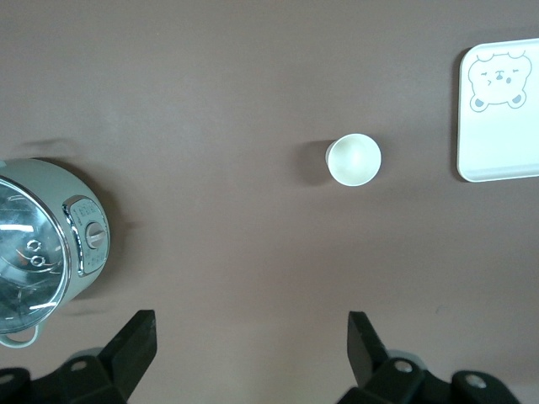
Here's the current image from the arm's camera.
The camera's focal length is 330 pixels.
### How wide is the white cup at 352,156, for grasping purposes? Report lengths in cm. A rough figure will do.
8

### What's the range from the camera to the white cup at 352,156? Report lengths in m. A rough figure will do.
0.50

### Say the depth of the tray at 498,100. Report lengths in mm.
537

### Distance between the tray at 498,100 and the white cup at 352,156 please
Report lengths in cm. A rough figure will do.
27

